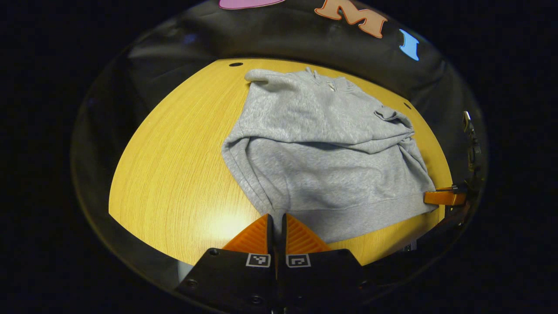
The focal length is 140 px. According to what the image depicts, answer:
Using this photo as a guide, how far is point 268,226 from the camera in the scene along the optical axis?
110 mm

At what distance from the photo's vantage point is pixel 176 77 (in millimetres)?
352

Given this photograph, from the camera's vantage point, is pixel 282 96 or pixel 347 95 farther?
pixel 347 95

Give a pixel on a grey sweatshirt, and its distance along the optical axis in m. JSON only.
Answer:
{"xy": [322, 144], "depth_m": 0.197}

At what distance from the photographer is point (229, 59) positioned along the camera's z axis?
1.361ft

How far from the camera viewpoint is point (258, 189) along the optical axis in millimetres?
149

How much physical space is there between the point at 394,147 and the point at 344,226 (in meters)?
0.21

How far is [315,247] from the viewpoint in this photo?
0.08 m

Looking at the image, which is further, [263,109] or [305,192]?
[263,109]

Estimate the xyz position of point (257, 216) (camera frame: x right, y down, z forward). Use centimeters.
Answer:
(-2.4, 7.4, 14.5)

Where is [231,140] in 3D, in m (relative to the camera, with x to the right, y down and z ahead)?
(-0.063, -0.029, 0.176)

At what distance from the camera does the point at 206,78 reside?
303 millimetres

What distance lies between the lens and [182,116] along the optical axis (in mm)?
217

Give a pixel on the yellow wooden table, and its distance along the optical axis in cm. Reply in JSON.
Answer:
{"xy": [174, 165], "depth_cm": 16.5}

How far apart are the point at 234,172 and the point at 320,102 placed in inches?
6.64

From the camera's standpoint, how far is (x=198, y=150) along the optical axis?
0.18m

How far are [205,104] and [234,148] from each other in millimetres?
153

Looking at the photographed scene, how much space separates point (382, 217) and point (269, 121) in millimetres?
227

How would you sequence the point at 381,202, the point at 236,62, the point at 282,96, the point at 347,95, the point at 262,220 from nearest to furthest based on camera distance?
1. the point at 262,220
2. the point at 381,202
3. the point at 282,96
4. the point at 347,95
5. the point at 236,62
